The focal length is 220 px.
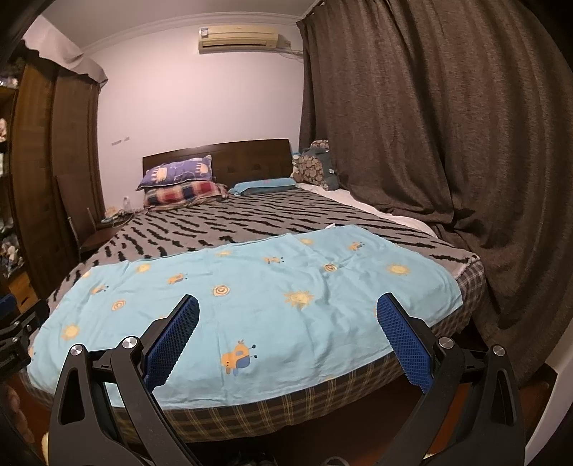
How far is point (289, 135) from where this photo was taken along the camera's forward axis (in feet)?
6.870

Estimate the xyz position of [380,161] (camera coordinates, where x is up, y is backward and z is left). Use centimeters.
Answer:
(43.7, -116.2, -56.1)

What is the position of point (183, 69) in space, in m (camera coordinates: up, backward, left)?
(1.646, -1.546, 1.010)

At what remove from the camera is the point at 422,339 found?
2.80 inches

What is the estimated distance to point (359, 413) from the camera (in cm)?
53.3

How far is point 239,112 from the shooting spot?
187.3 cm

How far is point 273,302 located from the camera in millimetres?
430

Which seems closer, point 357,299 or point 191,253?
point 357,299

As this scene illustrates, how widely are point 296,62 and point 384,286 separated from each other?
94.90 inches

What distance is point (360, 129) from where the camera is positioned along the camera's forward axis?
1.245m

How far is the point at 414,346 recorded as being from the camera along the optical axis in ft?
0.239

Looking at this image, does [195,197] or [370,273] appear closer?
[370,273]

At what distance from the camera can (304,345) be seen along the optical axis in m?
0.325

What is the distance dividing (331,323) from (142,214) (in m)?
1.647

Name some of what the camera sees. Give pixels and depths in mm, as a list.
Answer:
- small white scrap (331, 225): 885 mm
- light blue cartoon-print cloth (250, 305): 431 mm
- bed (269, 215): 1141 mm

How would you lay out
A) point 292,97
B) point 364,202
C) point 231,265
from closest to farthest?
point 231,265 → point 364,202 → point 292,97

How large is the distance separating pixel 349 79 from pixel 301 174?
1012 millimetres

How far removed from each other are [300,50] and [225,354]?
2678 millimetres
